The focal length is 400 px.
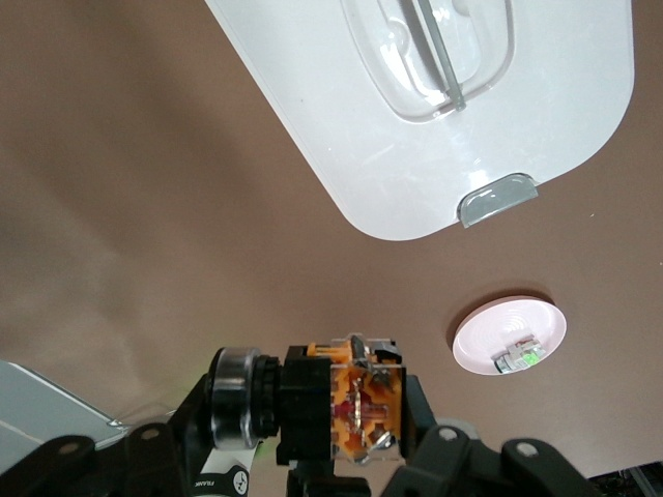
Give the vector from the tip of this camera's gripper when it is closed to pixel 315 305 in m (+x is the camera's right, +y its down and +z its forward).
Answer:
(-0.019, 0.019, 0.450)

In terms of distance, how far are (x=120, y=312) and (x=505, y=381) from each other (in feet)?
2.24

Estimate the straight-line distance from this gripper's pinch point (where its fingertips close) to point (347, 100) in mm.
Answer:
209

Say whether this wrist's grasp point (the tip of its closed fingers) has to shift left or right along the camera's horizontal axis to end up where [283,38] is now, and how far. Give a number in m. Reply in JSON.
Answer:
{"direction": "left", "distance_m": 0.023}

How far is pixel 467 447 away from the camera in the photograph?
0.353 feet

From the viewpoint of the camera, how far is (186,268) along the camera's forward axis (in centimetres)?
56.2

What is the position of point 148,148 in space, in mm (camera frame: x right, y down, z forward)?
(-212, -119, 454)

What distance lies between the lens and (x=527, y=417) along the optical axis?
33.16 inches

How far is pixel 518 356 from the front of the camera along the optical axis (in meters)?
0.68

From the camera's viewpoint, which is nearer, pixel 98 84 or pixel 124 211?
pixel 98 84

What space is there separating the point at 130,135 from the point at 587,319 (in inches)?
28.53

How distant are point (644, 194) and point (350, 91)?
460mm

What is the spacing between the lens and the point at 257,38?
258 mm

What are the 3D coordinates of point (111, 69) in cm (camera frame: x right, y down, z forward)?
(-22.7, -18.6, 40.4)

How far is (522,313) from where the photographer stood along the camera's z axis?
62.8 centimetres

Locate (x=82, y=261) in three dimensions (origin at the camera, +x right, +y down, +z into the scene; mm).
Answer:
(-347, 12, 547)

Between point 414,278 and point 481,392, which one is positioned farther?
point 481,392

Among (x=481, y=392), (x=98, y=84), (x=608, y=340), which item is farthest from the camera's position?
(x=481, y=392)

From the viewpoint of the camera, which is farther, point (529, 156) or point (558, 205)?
point (558, 205)

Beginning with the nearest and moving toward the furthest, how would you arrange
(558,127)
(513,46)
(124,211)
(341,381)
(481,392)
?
1. (341,381)
2. (513,46)
3. (558,127)
4. (124,211)
5. (481,392)

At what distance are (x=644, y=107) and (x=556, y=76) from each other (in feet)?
0.87

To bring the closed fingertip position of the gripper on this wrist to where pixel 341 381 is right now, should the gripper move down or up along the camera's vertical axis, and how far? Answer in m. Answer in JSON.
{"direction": "up", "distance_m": 0.019}

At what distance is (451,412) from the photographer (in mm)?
814

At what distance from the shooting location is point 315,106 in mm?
286

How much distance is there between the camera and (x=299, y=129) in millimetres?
296

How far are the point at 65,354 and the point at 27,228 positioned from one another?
0.836 feet

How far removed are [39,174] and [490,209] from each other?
1.637 ft
